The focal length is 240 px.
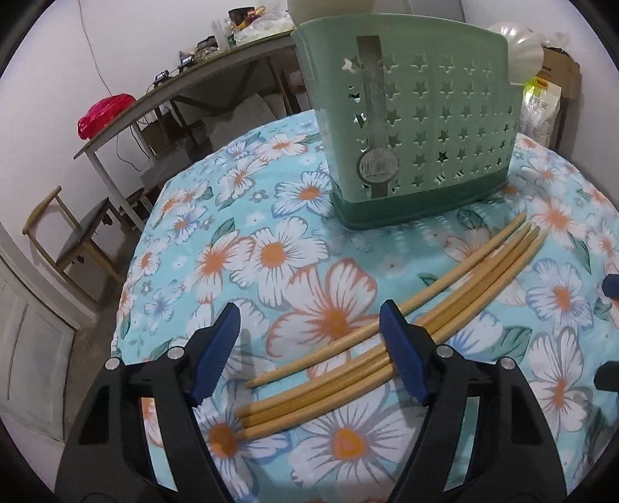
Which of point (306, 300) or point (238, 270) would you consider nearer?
point (306, 300)

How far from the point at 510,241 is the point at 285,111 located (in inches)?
57.94

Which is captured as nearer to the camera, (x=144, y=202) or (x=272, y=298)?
(x=272, y=298)

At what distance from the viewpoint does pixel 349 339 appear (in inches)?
4.36

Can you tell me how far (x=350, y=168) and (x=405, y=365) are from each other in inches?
4.49

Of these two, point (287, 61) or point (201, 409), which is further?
point (287, 61)

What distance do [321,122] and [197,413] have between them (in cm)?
19.3

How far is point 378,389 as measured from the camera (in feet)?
0.305

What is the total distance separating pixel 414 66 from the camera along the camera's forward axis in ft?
0.289

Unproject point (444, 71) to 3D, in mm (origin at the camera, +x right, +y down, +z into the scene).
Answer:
(74, -96, 89)

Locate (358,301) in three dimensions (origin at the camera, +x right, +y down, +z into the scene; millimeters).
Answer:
(26, 30, 125)

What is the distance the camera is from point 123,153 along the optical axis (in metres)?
1.275

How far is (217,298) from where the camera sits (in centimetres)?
14.1

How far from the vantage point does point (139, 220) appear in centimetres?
100.6

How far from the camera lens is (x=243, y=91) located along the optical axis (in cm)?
145.5

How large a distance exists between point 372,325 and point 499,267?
9.0 centimetres

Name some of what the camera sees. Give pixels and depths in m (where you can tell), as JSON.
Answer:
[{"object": "red bag", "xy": [104, 115]}, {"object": "green star-punched utensil basket", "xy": [406, 128], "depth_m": 0.118}, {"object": "flowered tablecloth", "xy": [162, 240], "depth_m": 0.234}, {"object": "floor", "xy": [82, 351]}, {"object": "wooden chair", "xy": [77, 231]}]

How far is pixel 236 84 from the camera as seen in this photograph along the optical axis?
1416mm
